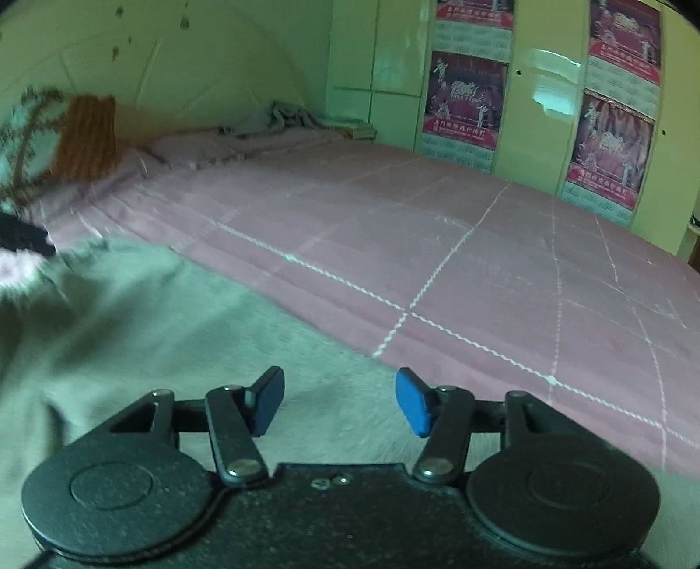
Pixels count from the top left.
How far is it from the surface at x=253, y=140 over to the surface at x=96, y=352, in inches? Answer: They're about 36.1 inches apart.
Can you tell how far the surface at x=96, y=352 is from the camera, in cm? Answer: It's about 23.7 centimetres away.
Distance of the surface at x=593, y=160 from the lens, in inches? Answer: The depth is 42.3 inches.
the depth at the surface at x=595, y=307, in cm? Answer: Looks like 35.2 centimetres.
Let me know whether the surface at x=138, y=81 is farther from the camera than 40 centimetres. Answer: Yes
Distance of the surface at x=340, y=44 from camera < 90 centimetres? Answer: No
